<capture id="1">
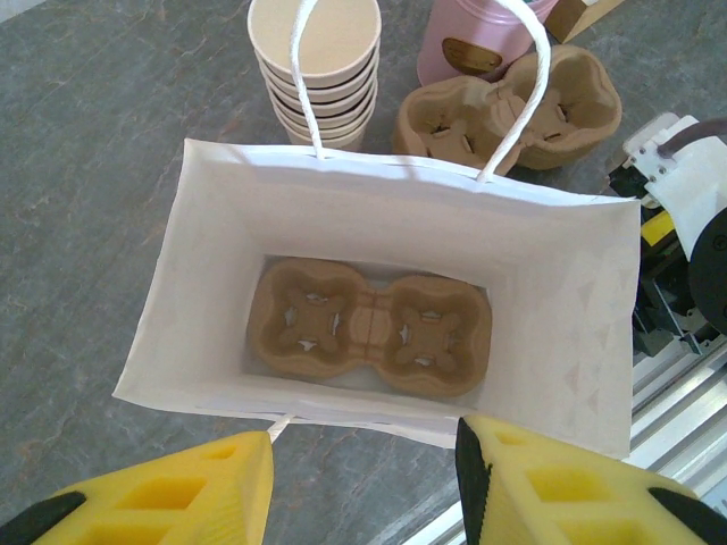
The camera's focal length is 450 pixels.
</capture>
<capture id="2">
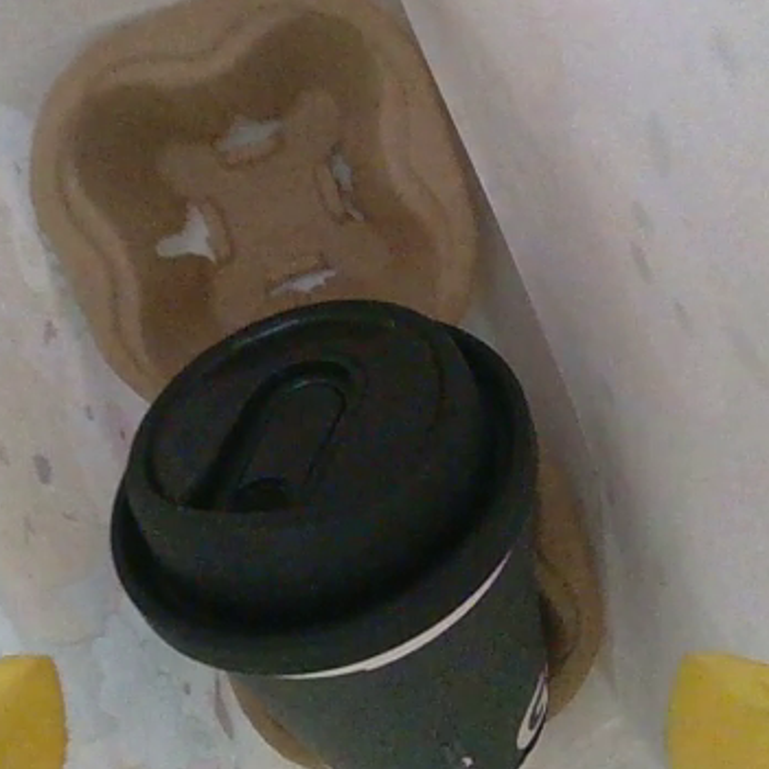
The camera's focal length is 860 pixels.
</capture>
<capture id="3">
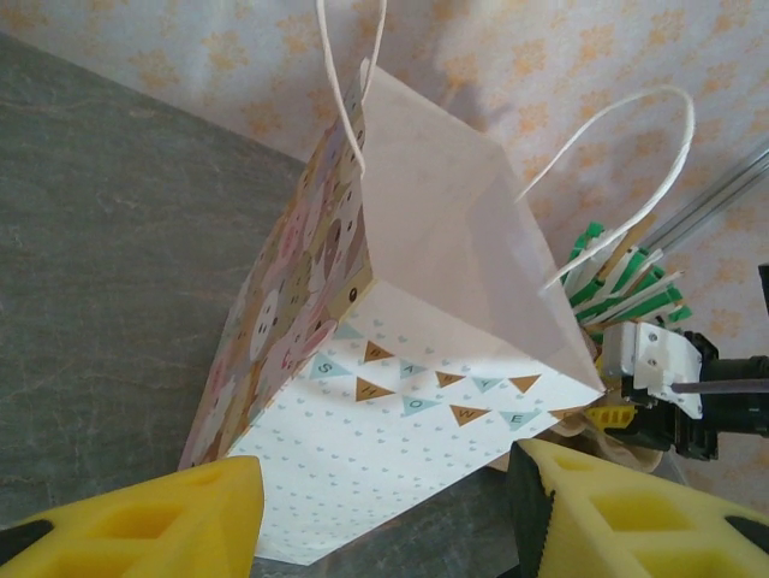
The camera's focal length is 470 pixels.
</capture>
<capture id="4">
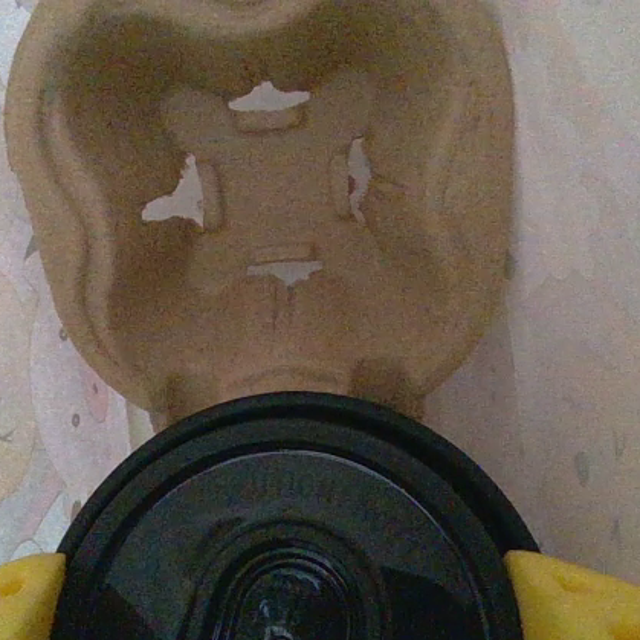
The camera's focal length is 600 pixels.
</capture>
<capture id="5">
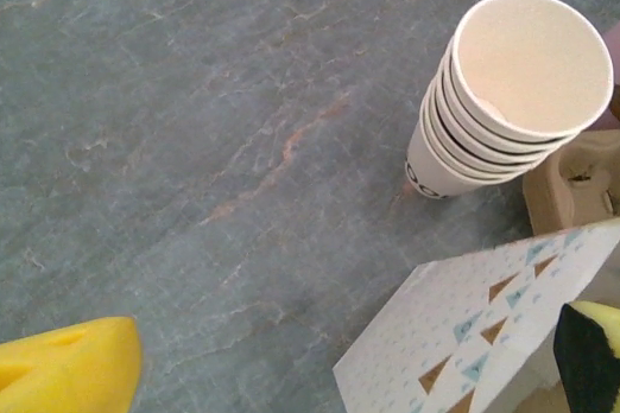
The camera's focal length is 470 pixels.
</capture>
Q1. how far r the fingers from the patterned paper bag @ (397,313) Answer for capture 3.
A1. Something like 7.4 cm.

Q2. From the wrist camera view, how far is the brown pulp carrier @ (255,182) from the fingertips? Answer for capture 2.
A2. roughly 20.1 cm

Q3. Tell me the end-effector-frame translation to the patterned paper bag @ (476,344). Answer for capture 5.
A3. The patterned paper bag @ (476,344) is 4.7 cm right, 6.1 cm down and 5.1 cm forward.

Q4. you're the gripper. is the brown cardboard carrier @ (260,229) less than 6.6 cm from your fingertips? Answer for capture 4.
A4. no

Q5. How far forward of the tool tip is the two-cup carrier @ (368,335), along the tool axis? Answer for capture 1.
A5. Roughly 27.5 cm.

